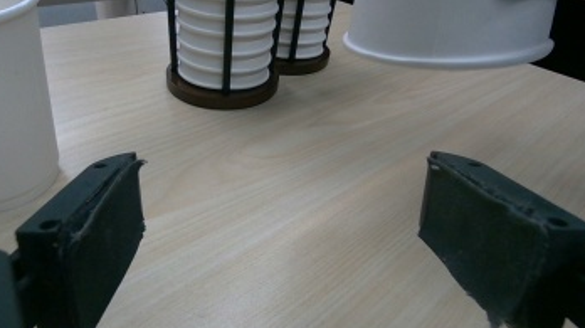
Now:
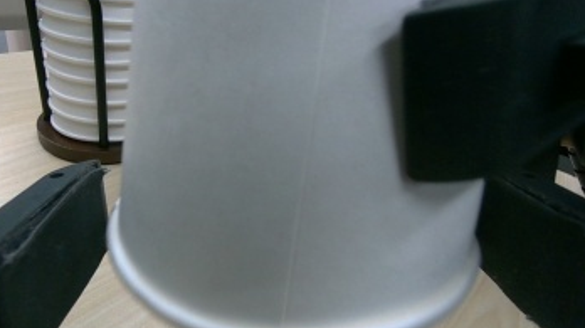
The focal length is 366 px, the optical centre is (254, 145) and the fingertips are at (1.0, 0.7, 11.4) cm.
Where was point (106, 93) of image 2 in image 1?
[232, 45]
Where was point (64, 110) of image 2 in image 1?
[193, 60]
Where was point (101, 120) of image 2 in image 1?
[226, 69]
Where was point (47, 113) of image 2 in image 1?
[174, 65]
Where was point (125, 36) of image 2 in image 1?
out of view
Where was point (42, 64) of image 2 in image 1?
[174, 21]
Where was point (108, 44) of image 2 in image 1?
out of view
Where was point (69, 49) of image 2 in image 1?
[203, 5]
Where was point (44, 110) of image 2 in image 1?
[172, 62]
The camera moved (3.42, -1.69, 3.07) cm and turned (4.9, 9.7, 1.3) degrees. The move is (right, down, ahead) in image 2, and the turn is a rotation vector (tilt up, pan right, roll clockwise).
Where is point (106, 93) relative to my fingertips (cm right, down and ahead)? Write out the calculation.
Match in image 1: (232, 45)
Lens distortion: small
With the camera's turn undone = (232, 45) rotated by (-4.9, -9.7, -1.3) degrees = (168, 77)
Parallax in x = 168 - 106 = 62 px
Pixels from centre = 168 - 254 = -86 px
Depth = (focal length * move right - pixels from centre * move ahead) / parallax = (366 * 3.42 - (-86) * 3.07) / 62 = (1251.72 - (-264.02)) / 62 = 1515.74 / 62 = 24.4 cm
Right of the camera = (x - centre x) * depth / focal length = (106 - 254) * 24.4 / 366 = -9.9 cm
Down from the camera = (y - centre y) * depth / focal length = (93 - 145) * 24.4 / 366 = -3.5 cm
From the fingertips = (right, down, depth) - fingertips = (-9.9, -3.5, 24.4) - (1.0, 0.7, 11.4) = (-10.9, -4.2, 13.0) cm
If I closed now, would that point be between the fingertips? no
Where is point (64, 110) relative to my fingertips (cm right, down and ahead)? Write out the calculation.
Match in image 1: (193, 60)
Lens distortion: small
With the camera's turn undone = (193, 60) rotated by (-4.9, -9.7, -1.3) degrees = (127, 92)
Parallax in x = 127 - 64 = 63 px
Pixels from centre = 127 - 254 = -127 px
Depth = (focal length * move right - pixels from centre * move ahead) / parallax = (366 * 3.42 - (-127) * 3.07) / 63 = (1251.72 - (-389.89)) / 63 = 1641.61 / 63 = 26.1 cm
Right of the camera = (x - centre x) * depth / focal length = (64 - 254) * 26.1 / 366 = -13.5 cm
Down from the camera = (y - centre y) * depth / focal length = (110 - 145) * 26.1 / 366 = -2.5 cm
From the fingertips = (right, down, depth) - fingertips = (-13.5, -2.5, 26.1) - (1.0, 0.7, 11.4) = (-14.5, -3.2, 14.7) cm
If I closed now, would that point be between the fingertips? no
